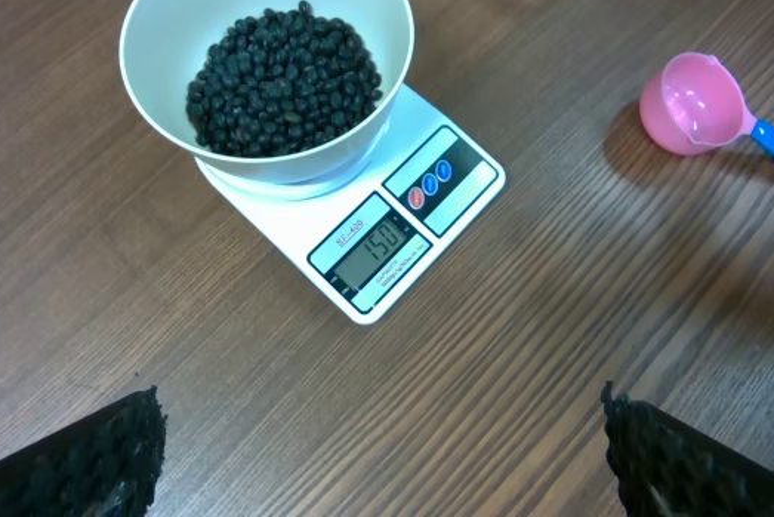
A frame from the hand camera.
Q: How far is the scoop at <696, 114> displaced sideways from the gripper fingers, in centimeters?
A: 22.4 centimeters right, roughly.
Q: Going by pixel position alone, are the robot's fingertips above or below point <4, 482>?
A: In the picture, the robot's fingertips are above point <4, 482>.
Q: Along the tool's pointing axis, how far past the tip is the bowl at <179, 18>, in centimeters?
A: 26.8 centimeters from the fingertips.
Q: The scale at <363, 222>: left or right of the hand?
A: left
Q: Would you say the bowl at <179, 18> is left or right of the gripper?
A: Left, judging by the image.
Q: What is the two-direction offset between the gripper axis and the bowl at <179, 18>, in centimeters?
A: You'd move 13.9 centimeters left and 7.2 centimeters up.
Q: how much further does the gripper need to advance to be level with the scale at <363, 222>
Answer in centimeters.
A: Something like 23.0 centimeters.
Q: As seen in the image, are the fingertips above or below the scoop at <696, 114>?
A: In the image, the fingertips are below the scoop at <696, 114>.
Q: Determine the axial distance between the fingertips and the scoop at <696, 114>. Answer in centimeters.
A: Roughly 29.5 centimeters.
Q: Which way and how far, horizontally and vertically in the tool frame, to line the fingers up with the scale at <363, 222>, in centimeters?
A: You'd move 2.2 centimeters left and 5.4 centimeters down.
